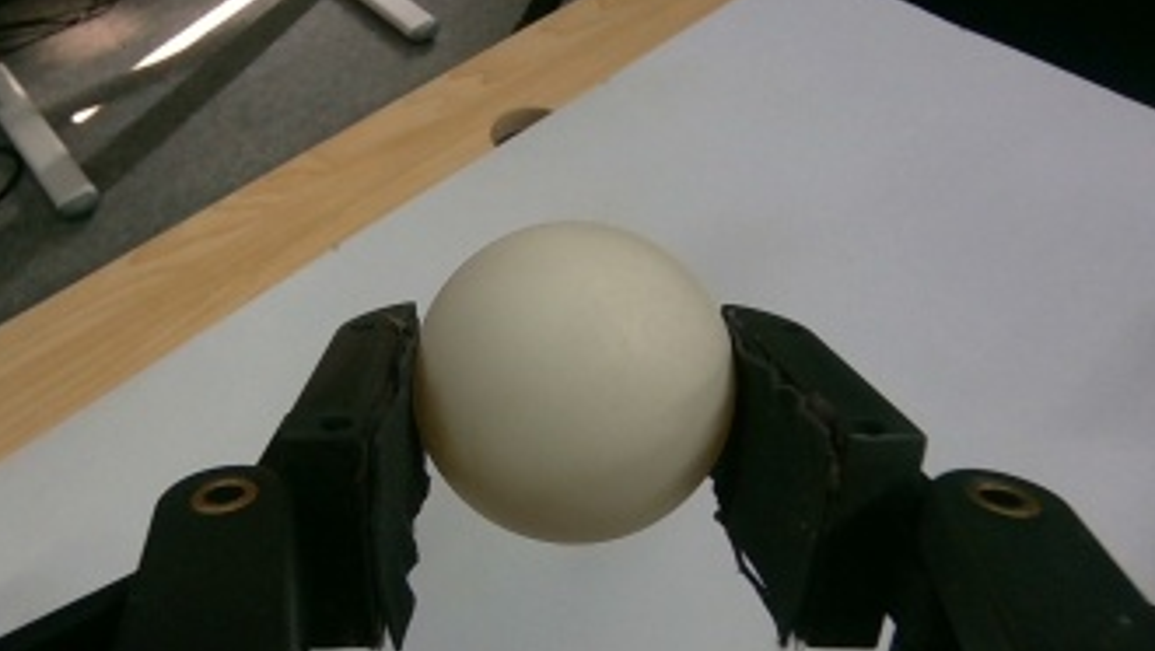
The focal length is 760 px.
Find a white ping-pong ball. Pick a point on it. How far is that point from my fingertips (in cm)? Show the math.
Where the fingertips would meet: pixel (561, 393), depth ≈ 11.4 cm
White ping-pong ball: pixel (575, 365), depth ≈ 8.5 cm
Forward = object depth − fingertip depth = 8.5 − 11.4 = -2.9 cm
Right of the fingertips ≈ -0.1 cm
Down from the fingertips ≈ -0.5 cm
Straight-line distance = √(forward² + right² + down²) = √((-2.9)² + (-0.1)² + (-0.5)²) = 2.9 cm
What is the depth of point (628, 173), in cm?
41.7
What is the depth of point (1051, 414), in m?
0.32
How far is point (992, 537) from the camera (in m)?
0.06
